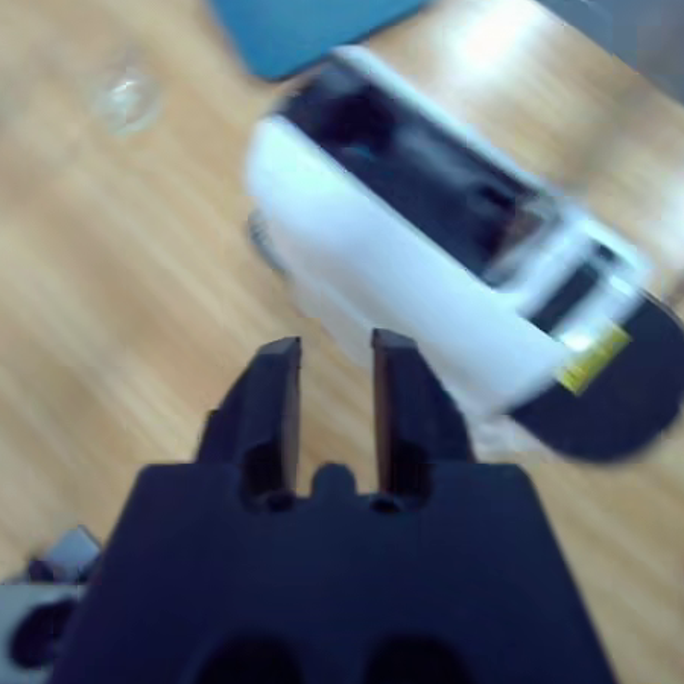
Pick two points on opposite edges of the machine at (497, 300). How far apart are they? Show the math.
Actual size ≈ 26.3 cm
Endpoints: (258, 124), (668, 426)
Size in pixels = √((668 − 258)² + (426 − 124)²) = 509 px
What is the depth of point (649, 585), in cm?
36.9
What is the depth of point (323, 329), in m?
0.424
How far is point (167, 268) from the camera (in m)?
0.445
